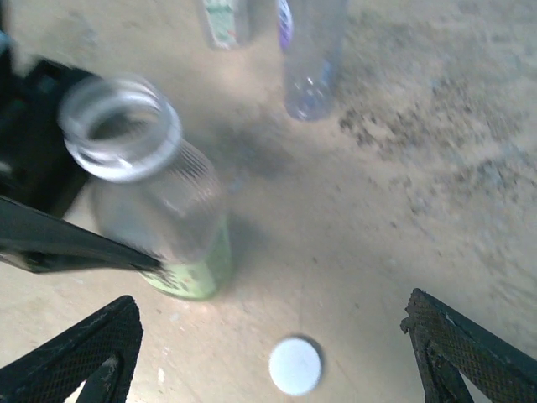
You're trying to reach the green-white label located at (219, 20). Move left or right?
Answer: left
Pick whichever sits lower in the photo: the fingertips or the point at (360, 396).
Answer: the point at (360, 396)
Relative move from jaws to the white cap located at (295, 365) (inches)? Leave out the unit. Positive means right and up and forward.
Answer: [0.7, -6.2, 3.7]
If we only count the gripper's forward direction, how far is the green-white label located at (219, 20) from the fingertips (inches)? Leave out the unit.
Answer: 14.2
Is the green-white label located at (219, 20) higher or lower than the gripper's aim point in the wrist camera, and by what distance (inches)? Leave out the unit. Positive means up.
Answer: 3.2
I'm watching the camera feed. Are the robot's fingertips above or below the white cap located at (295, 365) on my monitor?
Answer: above
